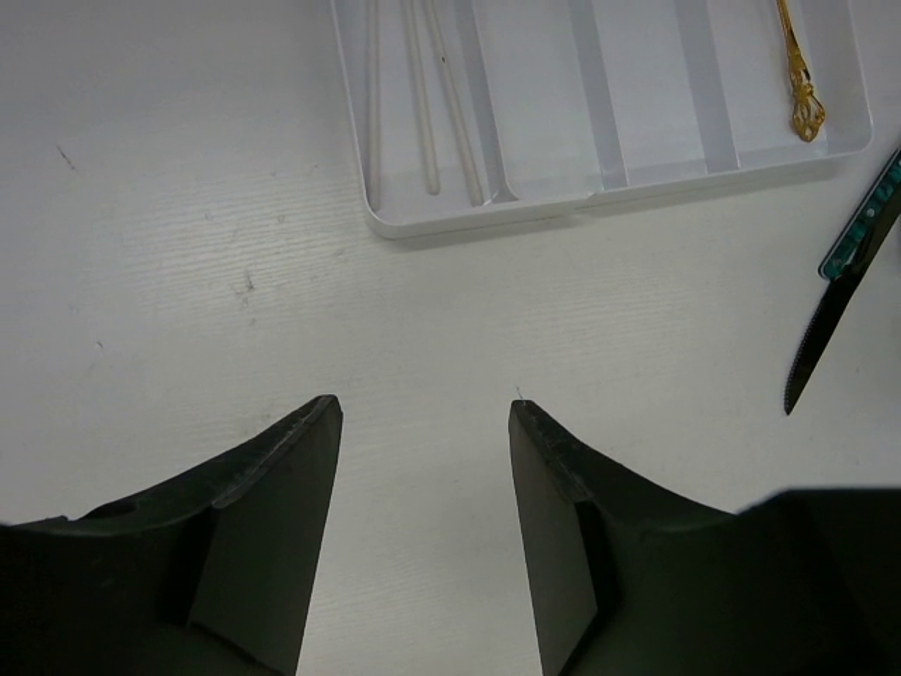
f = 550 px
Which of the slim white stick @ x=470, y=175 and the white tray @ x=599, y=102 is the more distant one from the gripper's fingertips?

the white tray

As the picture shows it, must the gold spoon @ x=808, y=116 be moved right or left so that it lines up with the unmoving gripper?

left

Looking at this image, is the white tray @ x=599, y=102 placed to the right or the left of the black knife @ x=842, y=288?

left

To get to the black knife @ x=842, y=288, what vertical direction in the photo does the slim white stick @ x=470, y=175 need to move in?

down

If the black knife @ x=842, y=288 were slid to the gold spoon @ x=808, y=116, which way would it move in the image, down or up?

up

